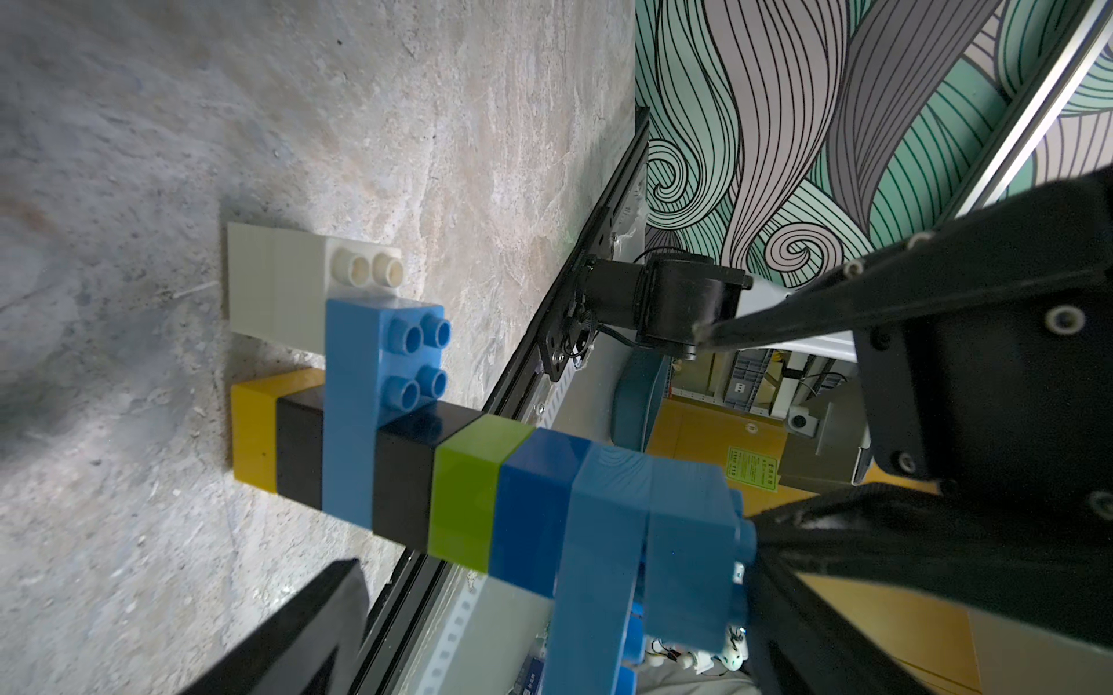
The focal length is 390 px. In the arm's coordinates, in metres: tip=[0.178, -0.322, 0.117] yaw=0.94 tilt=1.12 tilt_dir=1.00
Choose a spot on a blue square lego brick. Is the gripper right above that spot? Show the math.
Blue square lego brick: pixel (539, 471)
Where the gripper would land: (491, 547)
Gap right in the image: about 0.008 m
Gap up in the image: about 0.021 m
Image right, in the arm's axes = (cos(yaw), sin(yaw)) = (cos(0.94), sin(0.94)) = (0.590, 0.808)
Image up, in the arm's axes = (-sin(yaw), cos(yaw)) = (-0.808, 0.590)
Move = gap right * image right + gap up * image up = 0.008 * (0.590, 0.808) + 0.021 * (-0.808, 0.590) = (-0.012, 0.019) m
Goal = tip + move = (0.178, -0.322) + (-0.012, 0.019) = (0.166, -0.303) m
Distance to move = sqrt((-0.012)^2 + 0.019^2) = 0.022 m
Lined up (within 0.02 m)? 0.022 >= 0.02, so no
